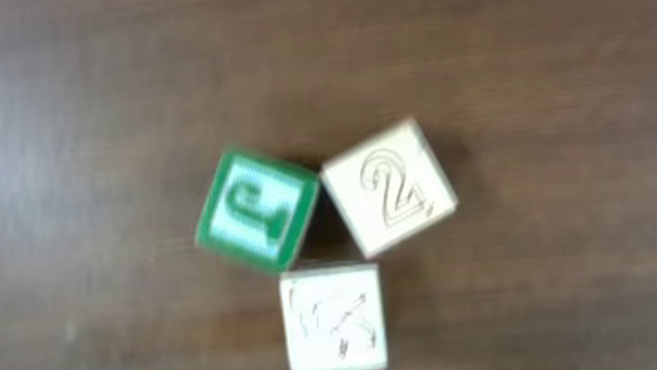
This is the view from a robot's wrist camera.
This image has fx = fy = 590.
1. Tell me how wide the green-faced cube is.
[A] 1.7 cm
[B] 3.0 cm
B
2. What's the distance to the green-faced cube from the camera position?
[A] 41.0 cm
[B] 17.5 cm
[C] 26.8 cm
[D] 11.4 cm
B
